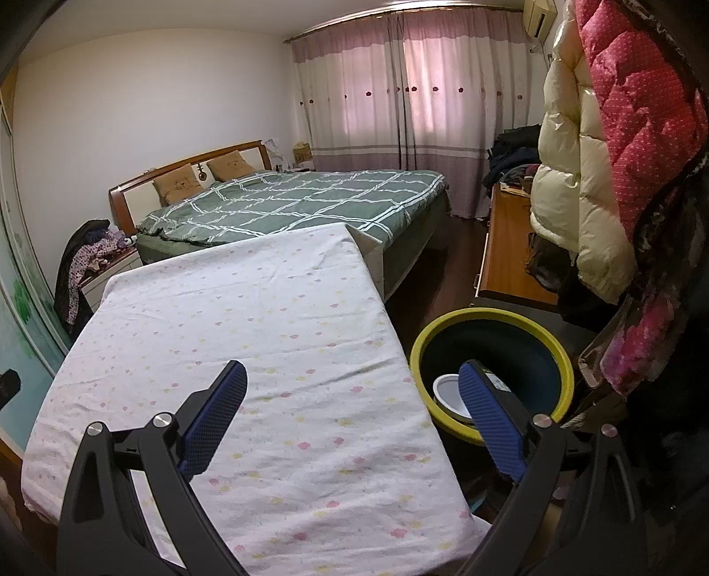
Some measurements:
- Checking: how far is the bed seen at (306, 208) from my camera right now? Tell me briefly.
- Roughly 1.47m.
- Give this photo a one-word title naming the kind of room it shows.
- Bedroom
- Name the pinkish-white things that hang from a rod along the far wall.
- Curtains
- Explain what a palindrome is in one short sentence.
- A palindrome is a word or phrase that reads the same forwards and backwards.
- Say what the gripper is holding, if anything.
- Nothing, it's empty
